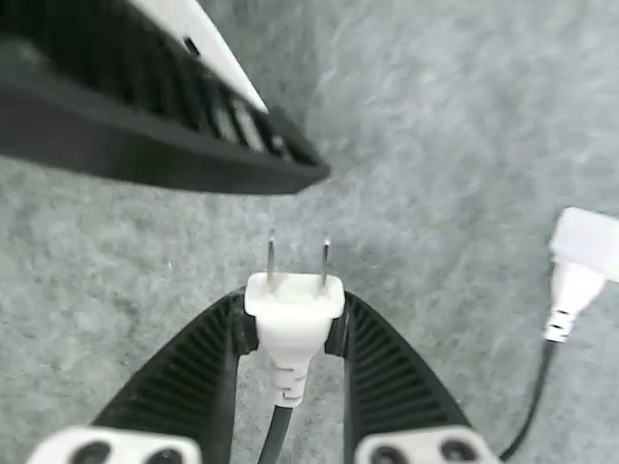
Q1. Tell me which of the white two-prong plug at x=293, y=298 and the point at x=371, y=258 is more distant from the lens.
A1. point at x=371, y=258

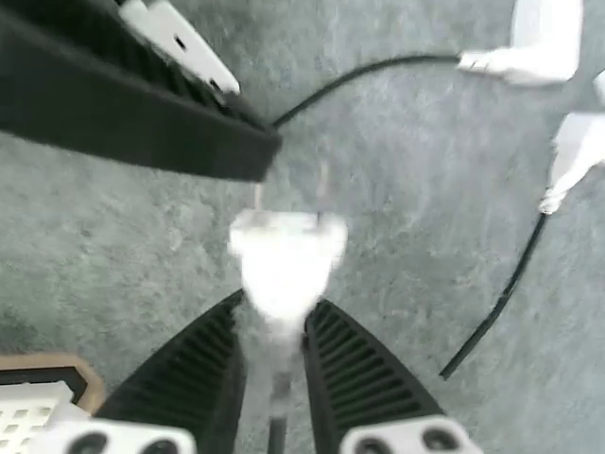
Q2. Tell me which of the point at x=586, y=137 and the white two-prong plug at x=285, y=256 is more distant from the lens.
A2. point at x=586, y=137

